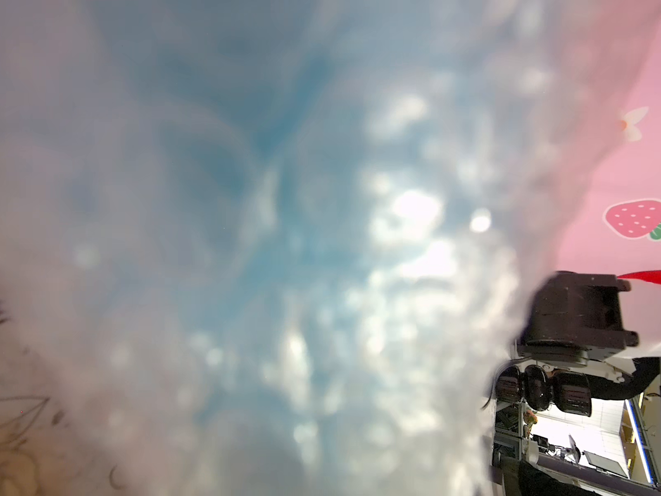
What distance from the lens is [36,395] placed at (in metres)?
0.062

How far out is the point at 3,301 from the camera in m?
0.062

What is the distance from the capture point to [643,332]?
27.4cm

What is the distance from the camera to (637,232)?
50.0cm

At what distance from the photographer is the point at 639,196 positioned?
0.471m

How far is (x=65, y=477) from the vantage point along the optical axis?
6.3 centimetres

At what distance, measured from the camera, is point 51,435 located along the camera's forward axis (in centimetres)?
6.0

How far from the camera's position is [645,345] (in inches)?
10.77

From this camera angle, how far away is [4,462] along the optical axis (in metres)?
0.056
